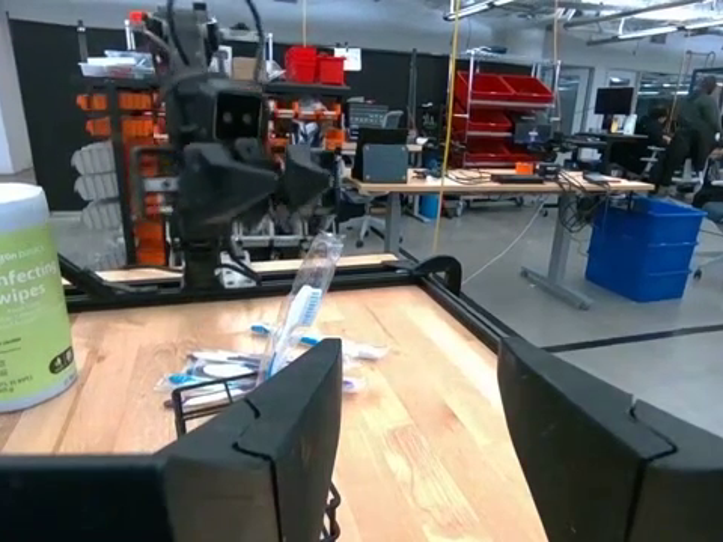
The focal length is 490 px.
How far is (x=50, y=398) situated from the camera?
0.518 m

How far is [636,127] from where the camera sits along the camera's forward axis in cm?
507.3

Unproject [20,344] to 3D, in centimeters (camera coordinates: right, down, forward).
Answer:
(-33.6, 7.2, 48.4)

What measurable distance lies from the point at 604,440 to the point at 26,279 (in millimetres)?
543

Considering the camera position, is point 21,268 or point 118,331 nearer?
point 21,268

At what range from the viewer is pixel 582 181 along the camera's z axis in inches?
110.55

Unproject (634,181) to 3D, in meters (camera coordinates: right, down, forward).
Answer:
(1.652, -0.541, 2.895)

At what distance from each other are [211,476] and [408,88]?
5.301 meters

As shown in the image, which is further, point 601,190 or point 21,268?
point 601,190

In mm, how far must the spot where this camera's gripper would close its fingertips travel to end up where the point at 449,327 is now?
624

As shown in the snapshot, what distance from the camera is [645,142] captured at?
4.834 m

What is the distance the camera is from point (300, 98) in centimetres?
239.0

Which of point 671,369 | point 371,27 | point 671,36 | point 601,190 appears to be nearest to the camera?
point 671,369

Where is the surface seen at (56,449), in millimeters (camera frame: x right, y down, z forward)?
(-279, 163, 448)

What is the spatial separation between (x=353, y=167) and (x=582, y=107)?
4.319 meters

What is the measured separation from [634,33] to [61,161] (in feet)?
20.006

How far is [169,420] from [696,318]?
3265 mm

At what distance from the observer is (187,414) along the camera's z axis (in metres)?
0.503

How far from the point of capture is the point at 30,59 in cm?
425.7

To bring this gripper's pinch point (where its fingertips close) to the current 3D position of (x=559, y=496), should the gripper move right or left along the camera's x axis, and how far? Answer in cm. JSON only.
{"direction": "right", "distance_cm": 1.9}

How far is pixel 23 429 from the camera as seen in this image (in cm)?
47.4

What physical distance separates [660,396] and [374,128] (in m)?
1.773

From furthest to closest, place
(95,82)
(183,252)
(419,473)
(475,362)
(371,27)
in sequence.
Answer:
(371,27), (95,82), (183,252), (475,362), (419,473)

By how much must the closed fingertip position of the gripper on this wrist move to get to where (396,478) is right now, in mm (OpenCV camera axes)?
(18, 165, 321)

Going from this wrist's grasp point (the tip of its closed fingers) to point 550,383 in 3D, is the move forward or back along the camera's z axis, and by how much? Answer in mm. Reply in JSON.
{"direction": "back", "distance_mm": 29}

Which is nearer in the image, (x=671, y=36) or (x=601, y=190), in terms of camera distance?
(x=601, y=190)

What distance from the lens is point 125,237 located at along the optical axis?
8.943 feet
